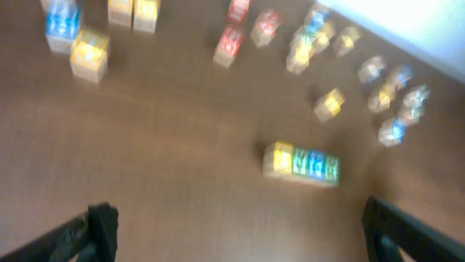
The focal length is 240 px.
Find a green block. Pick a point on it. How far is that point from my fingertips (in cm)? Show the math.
Where the fingertips would meet: pixel (230, 214), depth ≈ 9.5 cm
Green block: pixel (301, 153), depth ≈ 34.6 cm
Forward = object depth - fingertip depth = 34.6 - 9.5 = 25.1 cm
Right of the fingertips ≈ 10.1 cm
Down from the fingertips ≈ -0.2 cm
Total distance = √(forward² + right² + down²) = √(25.1² + 10.1² + (-0.2)²) = 27.1 cm
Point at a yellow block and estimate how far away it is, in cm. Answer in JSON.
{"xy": [283, 152], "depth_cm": 33.5}
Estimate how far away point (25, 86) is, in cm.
26.4
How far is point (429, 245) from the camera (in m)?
0.064
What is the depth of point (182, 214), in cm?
28.0
